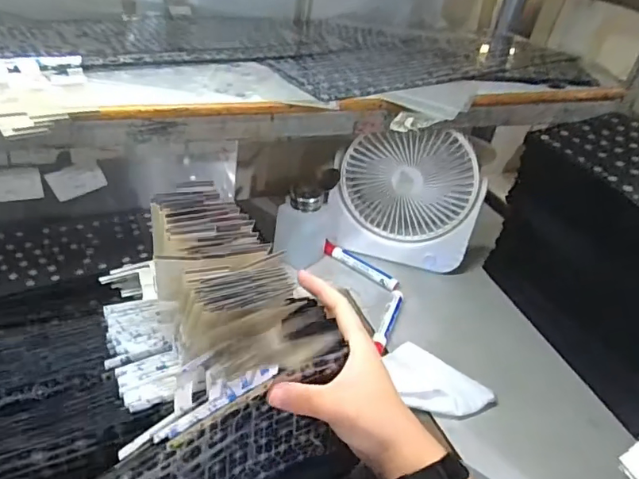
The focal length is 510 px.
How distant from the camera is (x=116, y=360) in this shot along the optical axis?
345mm

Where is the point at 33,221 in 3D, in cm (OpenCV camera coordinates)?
(-35.4, -2.2, 61.4)

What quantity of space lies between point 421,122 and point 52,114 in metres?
0.351

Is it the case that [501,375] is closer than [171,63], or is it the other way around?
[171,63]

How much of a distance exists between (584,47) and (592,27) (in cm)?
3.5

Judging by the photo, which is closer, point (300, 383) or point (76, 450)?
point (76, 450)

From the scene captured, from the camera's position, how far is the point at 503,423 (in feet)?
1.722

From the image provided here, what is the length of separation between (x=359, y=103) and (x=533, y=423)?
1.188ft

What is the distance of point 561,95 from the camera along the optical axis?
0.604 metres

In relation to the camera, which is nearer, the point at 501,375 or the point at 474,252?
the point at 501,375

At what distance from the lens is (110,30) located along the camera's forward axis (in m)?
0.556

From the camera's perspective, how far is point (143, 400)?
0.320m

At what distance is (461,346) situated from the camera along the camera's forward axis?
0.614 meters

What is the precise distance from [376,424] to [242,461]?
0.359 ft

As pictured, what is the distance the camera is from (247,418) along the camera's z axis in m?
0.365

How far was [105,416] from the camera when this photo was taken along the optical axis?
0.314 metres

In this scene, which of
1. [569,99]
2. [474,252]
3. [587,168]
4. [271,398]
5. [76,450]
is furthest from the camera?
[474,252]

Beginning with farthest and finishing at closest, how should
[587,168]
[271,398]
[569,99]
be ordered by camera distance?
[569,99] > [587,168] > [271,398]

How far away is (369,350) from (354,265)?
286 mm

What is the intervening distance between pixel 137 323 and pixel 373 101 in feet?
0.975

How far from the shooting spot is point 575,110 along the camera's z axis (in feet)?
2.049

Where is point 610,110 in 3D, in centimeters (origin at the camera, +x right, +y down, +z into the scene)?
(34.4, -15.2, 64.3)

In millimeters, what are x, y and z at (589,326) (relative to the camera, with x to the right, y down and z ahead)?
(288, 94, 570)
